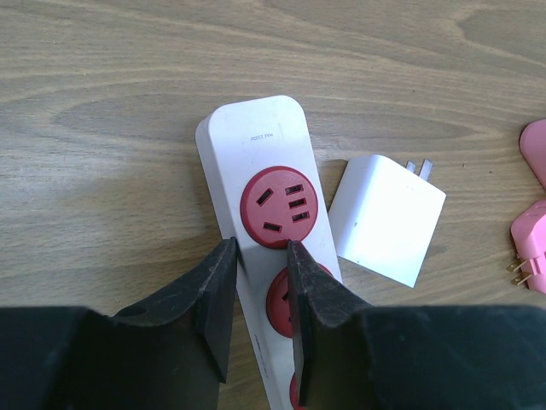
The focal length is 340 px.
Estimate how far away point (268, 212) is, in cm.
14.2
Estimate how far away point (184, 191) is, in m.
0.16
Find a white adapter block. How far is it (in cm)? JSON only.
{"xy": [386, 209], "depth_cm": 16.9}
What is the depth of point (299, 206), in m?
0.15
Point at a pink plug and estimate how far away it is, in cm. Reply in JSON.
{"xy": [527, 228], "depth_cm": 24.0}
